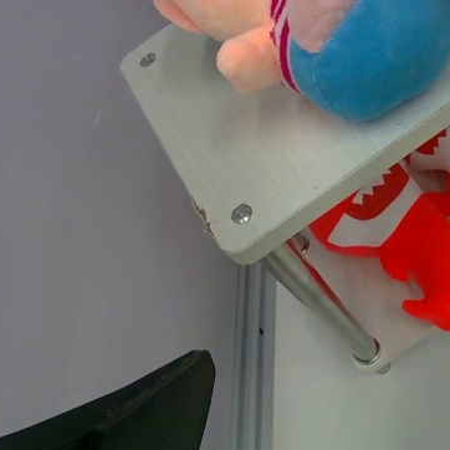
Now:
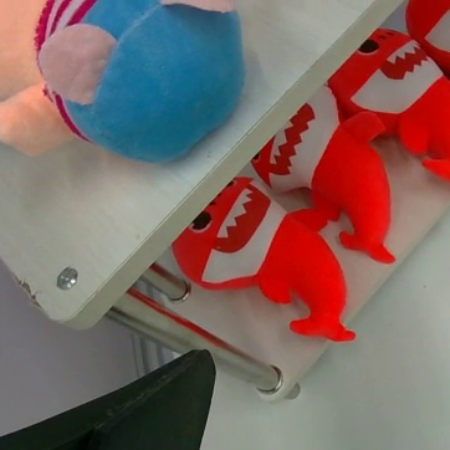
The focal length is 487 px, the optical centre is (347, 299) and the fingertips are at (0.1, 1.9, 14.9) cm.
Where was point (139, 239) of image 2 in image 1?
[317, 190]
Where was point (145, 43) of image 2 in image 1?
[386, 3]
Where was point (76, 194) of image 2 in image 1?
[262, 136]
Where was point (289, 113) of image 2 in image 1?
out of view
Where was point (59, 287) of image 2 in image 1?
[232, 221]
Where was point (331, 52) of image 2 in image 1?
out of view
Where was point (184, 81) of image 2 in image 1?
[409, 46]
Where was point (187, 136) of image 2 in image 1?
[389, 100]
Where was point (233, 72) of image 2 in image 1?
out of view
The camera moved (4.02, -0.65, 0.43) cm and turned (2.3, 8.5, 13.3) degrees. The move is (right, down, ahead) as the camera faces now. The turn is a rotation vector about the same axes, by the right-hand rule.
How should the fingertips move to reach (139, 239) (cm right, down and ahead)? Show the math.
In image 1: (317, 190)
Lens distortion: small
With the camera's turn undone = (317, 190) rotated by (-2.3, -8.5, -13.3) degrees = (222, 226)
Disparity in x = 222 - 139 = 83 px
Pixels from centre = 222 - 347 = -125 px
Depth = (focal length · move right - pixels from centre · move ahead) / disparity = (487 · 4.02 - (-125) · 0.43) / 83 = (1957.74 - (-53.75)) / 83 = 2011.49 / 83 = 24.2 cm
Right of the camera = (x - centre x) · depth / focal length = (139 - 347) · 24.2 / 487 = -10.3 cm
Down from the camera = (y - centre y) · depth / focal length = (239 - 299) · 24.2 / 487 = -3.0 cm
Offset = (right, down, depth) - fingertips = (-10.3, -3.0, 24.2) - (0.1, 1.9, 14.9) = (-10.4, -4.9, 9.3) cm
Between the fingers? no
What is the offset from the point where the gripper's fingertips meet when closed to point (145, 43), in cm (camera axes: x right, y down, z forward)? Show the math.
In image 1: (386, 3)
Lens distortion: small
With the camera's turn undone = (386, 3) rotated by (-2.3, -8.5, -13.3) degrees = (248, 34)
Disparity in x = 248 - 145 = 103 px
Pixels from centre = 248 - 347 = -99 px
Depth = (focal length · move right - pixels from centre · move ahead) / disparity = (487 · 4.02 - (-99) · 0.43) / 103 = (1957.74 - (-42.57)) / 103 = 2000.31 / 103 = 19.4 cm
Right of the camera = (x - centre x) · depth / focal length = (145 - 347) · 19.4 / 487 = -8.0 cm
Down from the camera = (y - centre y) · depth / focal length = (43 - 299) · 19.4 / 487 = -10.2 cm
Offset = (right, down, depth) - fingertips = (-8.0, -10.2, 19.4) - (0.1, 1.9, 14.9) = (-8.1, -12.1, 4.5) cm
Between the fingers? no
